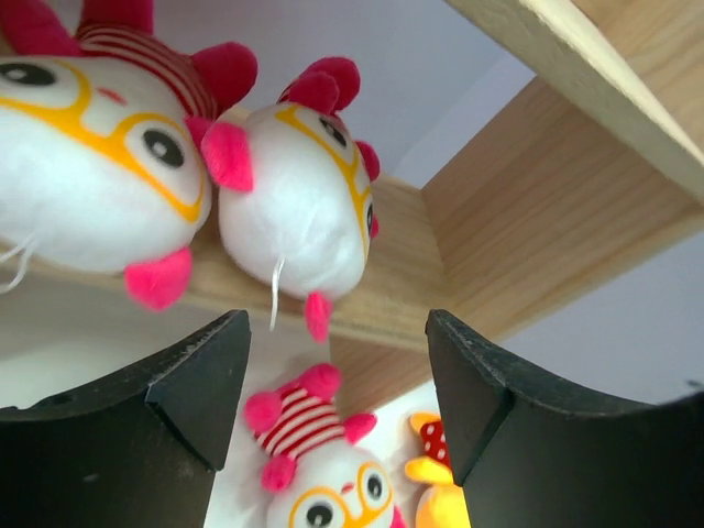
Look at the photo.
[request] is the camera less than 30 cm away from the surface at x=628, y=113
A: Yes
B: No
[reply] A
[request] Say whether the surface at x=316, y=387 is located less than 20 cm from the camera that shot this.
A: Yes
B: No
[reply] B
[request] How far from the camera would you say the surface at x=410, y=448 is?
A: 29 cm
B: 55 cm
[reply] B
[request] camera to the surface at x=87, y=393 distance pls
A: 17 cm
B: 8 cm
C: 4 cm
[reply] B
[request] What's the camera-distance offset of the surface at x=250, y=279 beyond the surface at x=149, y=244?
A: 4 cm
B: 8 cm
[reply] B
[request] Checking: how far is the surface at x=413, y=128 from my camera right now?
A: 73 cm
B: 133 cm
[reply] A
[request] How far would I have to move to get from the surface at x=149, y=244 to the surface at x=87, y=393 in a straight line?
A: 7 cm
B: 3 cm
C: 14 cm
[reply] C
